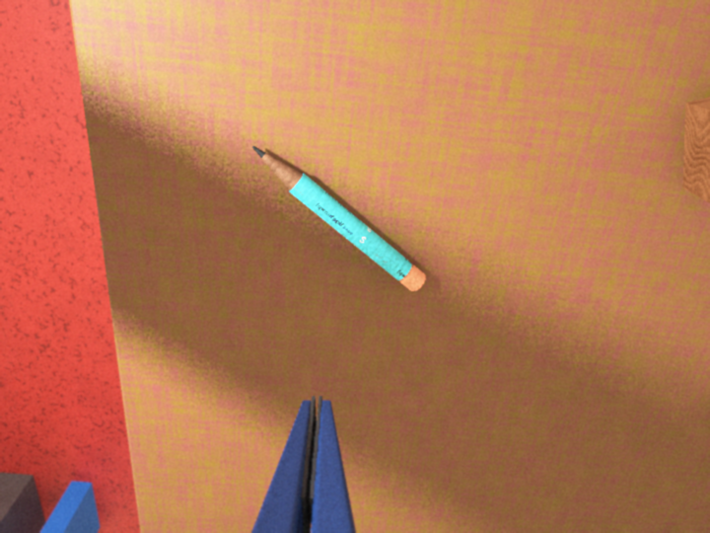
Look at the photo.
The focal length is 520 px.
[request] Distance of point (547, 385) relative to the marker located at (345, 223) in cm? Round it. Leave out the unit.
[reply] 17
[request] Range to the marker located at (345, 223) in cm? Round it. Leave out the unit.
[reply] 27
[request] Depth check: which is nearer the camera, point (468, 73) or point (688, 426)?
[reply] point (468, 73)
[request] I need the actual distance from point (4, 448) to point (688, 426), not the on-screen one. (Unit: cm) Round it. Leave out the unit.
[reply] 147
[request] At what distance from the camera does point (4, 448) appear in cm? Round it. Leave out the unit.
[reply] 127
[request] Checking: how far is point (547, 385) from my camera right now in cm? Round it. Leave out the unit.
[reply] 33
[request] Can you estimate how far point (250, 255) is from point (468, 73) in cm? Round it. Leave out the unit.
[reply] 15
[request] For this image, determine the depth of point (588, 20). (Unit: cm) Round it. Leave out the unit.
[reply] 24
